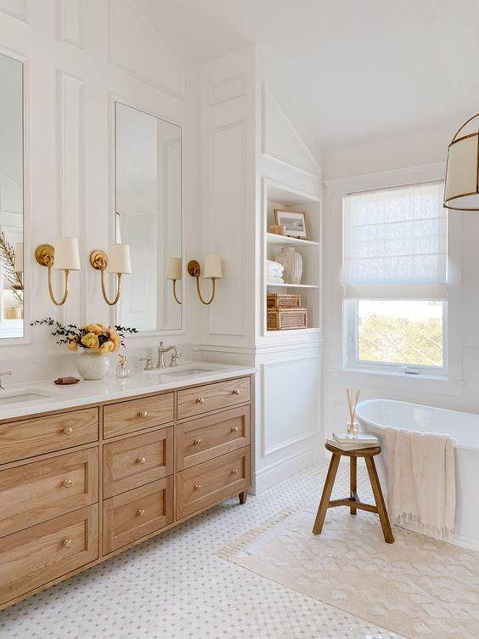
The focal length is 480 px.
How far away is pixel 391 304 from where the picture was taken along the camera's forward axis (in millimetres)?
3818

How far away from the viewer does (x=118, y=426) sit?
226 cm

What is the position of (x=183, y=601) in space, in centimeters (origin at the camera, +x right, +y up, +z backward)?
(-25, -124, -210)

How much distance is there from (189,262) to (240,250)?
1.25ft

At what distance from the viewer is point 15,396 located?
7.38 feet

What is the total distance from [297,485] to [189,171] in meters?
2.39

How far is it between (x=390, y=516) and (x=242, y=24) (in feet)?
10.4

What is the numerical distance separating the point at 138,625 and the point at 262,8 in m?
3.35

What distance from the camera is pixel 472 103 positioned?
3238mm

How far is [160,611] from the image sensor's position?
204 cm

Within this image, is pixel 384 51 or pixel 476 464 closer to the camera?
pixel 476 464

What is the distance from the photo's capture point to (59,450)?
6.63ft

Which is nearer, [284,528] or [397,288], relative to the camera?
[284,528]

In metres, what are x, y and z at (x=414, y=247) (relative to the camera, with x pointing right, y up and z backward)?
(1.32, 0.54, -3.62)

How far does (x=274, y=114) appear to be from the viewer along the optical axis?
341 centimetres

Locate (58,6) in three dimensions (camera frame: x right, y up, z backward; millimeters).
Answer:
(-982, 1695, -2586)

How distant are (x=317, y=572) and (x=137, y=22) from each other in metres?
3.36

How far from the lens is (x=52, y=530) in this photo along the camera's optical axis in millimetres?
1995

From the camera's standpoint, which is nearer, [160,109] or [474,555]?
[474,555]

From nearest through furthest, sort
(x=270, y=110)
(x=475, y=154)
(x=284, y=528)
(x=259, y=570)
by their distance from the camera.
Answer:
(x=475, y=154)
(x=259, y=570)
(x=284, y=528)
(x=270, y=110)

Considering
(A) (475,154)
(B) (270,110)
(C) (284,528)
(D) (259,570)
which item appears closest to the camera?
(A) (475,154)

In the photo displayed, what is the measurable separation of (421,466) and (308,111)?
105 inches

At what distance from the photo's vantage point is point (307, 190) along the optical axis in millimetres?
3826
